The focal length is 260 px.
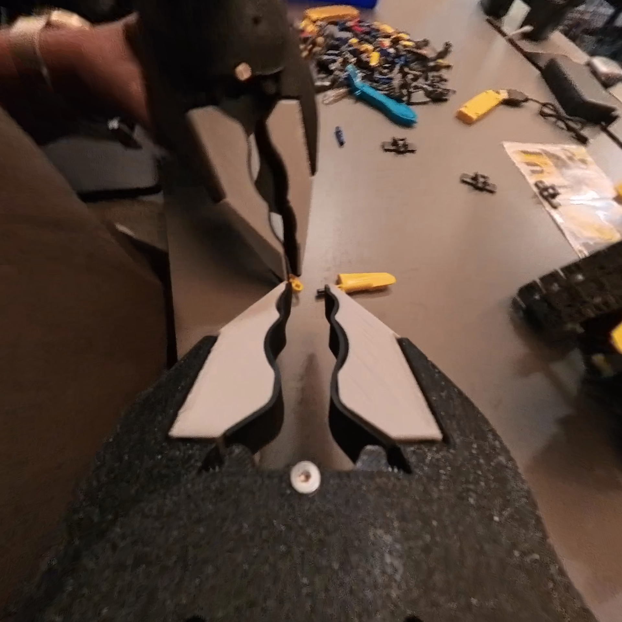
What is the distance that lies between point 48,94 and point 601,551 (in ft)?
1.50

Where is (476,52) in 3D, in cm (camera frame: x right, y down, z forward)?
(26.9, -42.0, 42.3)

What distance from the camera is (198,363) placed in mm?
83

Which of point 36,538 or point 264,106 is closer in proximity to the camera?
point 36,538

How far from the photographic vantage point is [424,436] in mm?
64

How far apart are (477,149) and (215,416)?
39.0 cm

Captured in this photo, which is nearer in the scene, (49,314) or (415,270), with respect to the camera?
(49,314)

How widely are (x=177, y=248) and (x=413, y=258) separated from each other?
18.7 centimetres

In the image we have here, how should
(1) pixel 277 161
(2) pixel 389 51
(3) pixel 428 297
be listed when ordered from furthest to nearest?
(2) pixel 389 51 → (3) pixel 428 297 → (1) pixel 277 161

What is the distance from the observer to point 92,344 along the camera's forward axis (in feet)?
0.37

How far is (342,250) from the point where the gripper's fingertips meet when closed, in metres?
0.07

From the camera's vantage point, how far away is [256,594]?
0.04 metres

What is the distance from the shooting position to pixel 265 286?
0.617 feet

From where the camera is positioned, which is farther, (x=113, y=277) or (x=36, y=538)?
(x=113, y=277)

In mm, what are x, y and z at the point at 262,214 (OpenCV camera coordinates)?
(-28, -57, 153)

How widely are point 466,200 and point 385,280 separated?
149mm

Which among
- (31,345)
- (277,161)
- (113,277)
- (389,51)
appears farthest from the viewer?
(389,51)

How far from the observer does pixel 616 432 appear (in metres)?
0.18

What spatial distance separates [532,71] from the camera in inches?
16.72

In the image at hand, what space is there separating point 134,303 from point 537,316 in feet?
0.93

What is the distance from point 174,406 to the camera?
70mm

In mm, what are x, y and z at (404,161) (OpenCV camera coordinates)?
(98, -158, 275)

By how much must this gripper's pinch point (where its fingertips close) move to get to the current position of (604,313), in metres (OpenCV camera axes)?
(0.187, 0.016, 0.014)

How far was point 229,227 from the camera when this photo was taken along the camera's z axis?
8.06 inches

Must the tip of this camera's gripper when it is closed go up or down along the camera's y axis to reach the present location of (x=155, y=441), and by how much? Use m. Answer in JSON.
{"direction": "down", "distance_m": 0.045}

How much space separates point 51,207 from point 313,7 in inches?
20.69

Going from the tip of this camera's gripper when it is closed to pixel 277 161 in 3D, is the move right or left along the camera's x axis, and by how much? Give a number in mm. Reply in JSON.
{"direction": "left", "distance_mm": 20}
